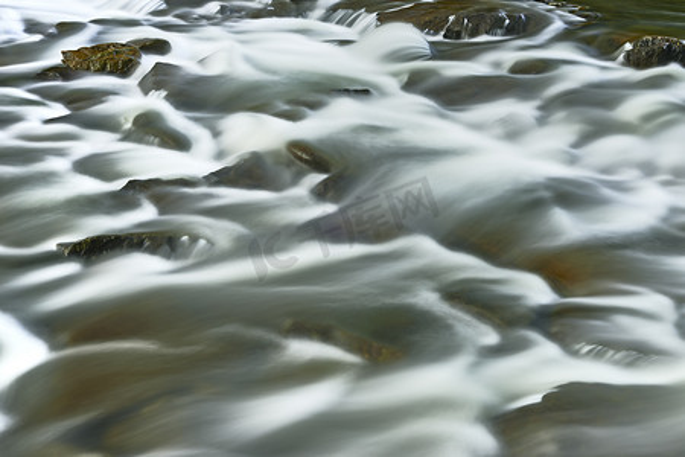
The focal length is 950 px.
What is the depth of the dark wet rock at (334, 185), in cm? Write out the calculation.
Edge pixels: (319, 200), (348, 171)
Real size: about 21.8 cm
Size in pixels = sqrt((348 - 319)^2 + (200 - 171)^2) = 41 px
Distance = focal length * real size / size in pixels = 950 * 21.8 / 41 = 505.1 cm
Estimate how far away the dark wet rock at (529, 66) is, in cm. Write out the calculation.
Edge pixels: (509, 67), (557, 66)
Real size: about 36.6 cm
Size in pixels = sqrt((557 - 509)^2 + (67 - 66)^2) = 48 px
Distance = focal length * real size / size in pixels = 950 * 36.6 / 48 = 724.4 cm
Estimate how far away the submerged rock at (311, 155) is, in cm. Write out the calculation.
Edge pixels: (286, 144), (331, 170)
Real size: about 29.8 cm
Size in pixels = sqrt((331 - 286)^2 + (170 - 144)^2) = 52 px
Distance = focal length * real size / size in pixels = 950 * 29.8 / 52 = 544.4 cm
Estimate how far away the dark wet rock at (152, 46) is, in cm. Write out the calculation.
Edge pixels: (128, 42), (170, 44)
Real size: about 36.9 cm
Size in pixels = sqrt((170 - 128)^2 + (44 - 42)^2) = 42 px
Distance = focal length * real size / size in pixels = 950 * 36.9 / 42 = 834.6 cm
